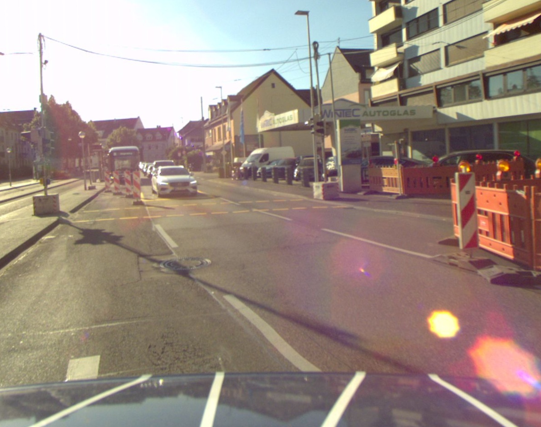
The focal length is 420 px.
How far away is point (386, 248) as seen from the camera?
7.96m

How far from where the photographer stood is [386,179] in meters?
16.0

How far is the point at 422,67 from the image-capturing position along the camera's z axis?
2898cm

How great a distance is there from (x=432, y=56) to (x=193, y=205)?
20.9 m

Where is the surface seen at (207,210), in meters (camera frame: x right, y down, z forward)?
(-2.24, -0.15, 14.16)

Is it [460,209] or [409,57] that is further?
[409,57]

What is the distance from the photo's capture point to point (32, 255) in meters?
7.86

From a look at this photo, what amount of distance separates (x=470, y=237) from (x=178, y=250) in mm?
4808

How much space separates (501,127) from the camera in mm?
24219

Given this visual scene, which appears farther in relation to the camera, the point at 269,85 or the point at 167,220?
the point at 269,85

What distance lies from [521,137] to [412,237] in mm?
17934

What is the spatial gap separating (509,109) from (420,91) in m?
7.07

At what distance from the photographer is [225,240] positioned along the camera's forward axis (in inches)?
348

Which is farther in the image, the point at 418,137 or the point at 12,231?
the point at 418,137

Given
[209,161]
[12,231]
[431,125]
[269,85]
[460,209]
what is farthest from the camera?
[209,161]

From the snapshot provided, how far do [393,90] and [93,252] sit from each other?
28.2m

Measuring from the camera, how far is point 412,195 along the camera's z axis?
15103 mm

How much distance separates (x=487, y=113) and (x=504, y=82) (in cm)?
200

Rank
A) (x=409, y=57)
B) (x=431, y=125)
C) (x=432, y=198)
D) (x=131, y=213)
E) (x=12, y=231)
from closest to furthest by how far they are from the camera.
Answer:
(x=12, y=231)
(x=131, y=213)
(x=432, y=198)
(x=431, y=125)
(x=409, y=57)

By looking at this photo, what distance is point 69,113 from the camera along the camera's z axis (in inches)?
2782

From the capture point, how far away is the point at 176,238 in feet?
29.7

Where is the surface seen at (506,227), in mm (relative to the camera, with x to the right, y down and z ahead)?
(2989, 147, 5859)

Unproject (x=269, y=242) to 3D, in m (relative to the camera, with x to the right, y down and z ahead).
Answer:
(-0.09, 0.56, 8.49)
